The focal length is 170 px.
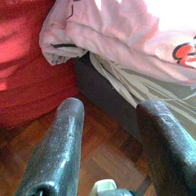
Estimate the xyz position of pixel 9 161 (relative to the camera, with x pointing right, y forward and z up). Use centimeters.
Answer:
(-30.2, 55.6, -21.8)

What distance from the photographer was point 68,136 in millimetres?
64

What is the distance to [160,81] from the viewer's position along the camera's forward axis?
0.303m

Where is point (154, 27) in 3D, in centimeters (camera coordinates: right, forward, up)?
(8.4, 24.1, 10.3)

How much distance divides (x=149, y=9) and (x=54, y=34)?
0.239 meters

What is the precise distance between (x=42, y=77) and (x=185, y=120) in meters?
0.406

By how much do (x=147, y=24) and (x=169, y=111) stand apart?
20.4 centimetres

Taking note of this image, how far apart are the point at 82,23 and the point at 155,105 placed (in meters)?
0.284

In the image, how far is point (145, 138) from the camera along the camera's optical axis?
0.093 m

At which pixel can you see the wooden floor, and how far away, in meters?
(101, 151), 0.582 meters

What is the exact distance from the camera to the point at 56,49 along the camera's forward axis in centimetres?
42.8

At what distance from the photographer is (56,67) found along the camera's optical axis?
52.3 cm

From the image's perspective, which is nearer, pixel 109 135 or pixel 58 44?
pixel 58 44

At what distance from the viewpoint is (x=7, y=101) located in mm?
467

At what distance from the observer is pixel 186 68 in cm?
22.7

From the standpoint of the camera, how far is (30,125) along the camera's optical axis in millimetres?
613

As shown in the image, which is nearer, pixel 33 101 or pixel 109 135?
pixel 33 101

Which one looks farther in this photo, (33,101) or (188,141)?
(33,101)
